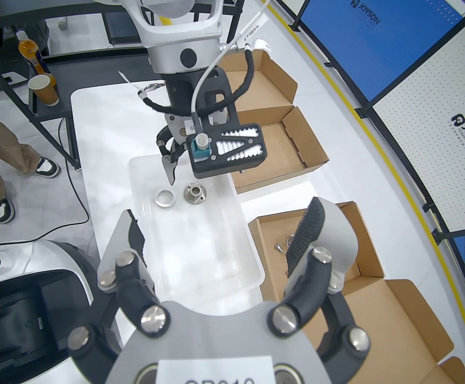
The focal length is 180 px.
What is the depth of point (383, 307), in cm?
37.0
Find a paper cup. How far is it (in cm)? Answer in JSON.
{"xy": [44, 89], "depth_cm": 57.1}
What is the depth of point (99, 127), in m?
0.432
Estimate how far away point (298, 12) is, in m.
1.860
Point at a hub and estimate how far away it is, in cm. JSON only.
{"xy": [195, 193], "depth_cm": 43.3}
